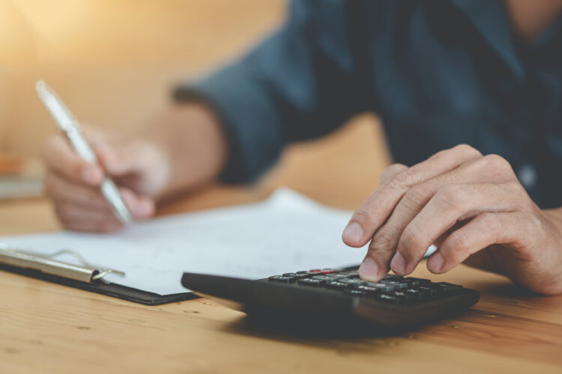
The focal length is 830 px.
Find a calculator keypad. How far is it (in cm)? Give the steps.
Position in the image: (370, 289)
Edges: (271, 276), (460, 289)
Span in the image = √((460 - 271)² + (289 - 276)²) = 189 px
Physical span ≈ 9.7 cm
Depth = focal length · physical span / span in the image = 830 · 9.7 / 189 = 42.6 cm
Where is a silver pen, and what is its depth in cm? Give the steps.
Position in the image: (82, 146)
Edges: (40, 80), (130, 221)
Span in the image = √((130 - 40)² + (221 - 80)²) = 167 px
Physical span ≈ 13.0 cm
Depth = focal length · physical span / span in the image = 830 · 13.0 / 167 = 64.6 cm
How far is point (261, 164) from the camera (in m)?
0.877
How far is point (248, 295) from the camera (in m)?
0.409
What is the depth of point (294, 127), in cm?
90.9
